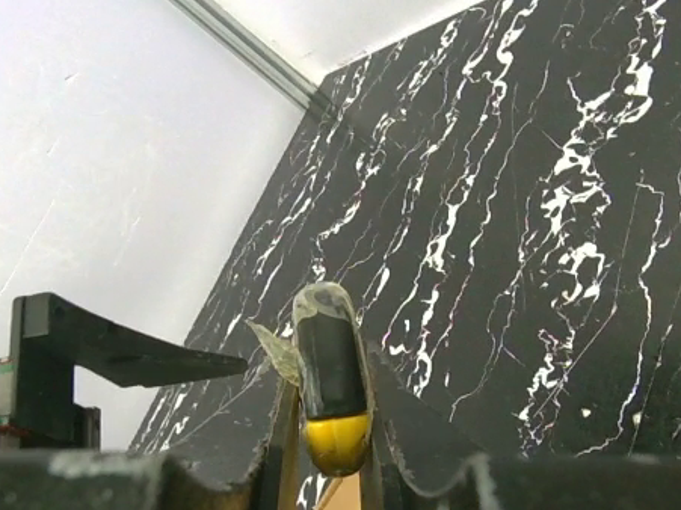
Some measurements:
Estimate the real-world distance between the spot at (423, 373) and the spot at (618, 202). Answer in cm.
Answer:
Estimated: 16.7 cm.
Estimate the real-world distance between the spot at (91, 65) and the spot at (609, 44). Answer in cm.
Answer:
Estimated: 61.8 cm.
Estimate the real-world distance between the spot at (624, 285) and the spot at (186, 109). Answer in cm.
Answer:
Estimated: 66.8 cm.
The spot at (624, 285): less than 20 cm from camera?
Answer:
No
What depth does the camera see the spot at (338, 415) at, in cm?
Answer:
It's 10.0 cm away.
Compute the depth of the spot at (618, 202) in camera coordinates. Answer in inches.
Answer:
Somewhere near 14.3 in.
